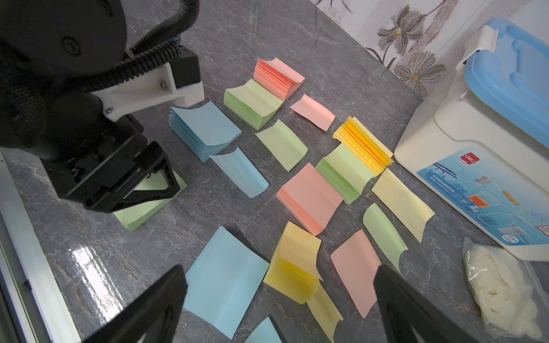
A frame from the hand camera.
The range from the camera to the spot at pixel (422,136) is 312 millimeters.
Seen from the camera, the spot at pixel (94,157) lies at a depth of 149 millimeters.
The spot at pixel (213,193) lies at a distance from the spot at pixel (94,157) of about 145 millimeters.
